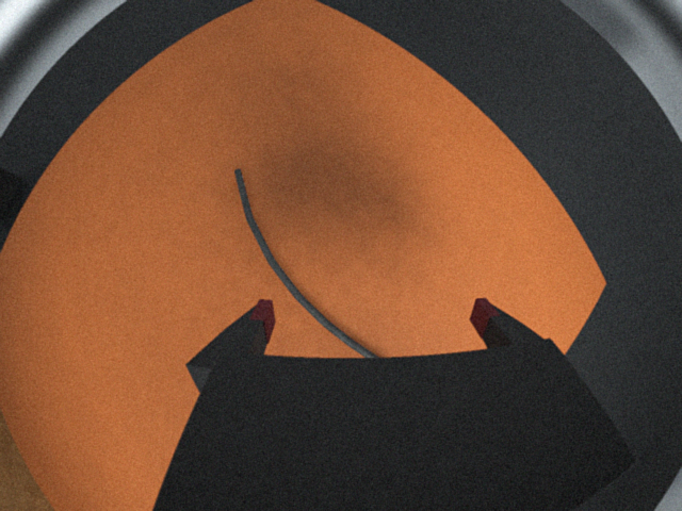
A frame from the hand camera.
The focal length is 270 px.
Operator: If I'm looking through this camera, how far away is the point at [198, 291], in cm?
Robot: 19
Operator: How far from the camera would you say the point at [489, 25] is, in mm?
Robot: 1104
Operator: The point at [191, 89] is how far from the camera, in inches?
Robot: 9
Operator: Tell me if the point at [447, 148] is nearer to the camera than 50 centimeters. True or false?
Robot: true
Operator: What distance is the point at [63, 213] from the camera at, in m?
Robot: 0.21
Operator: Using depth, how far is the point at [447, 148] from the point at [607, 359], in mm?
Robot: 1398
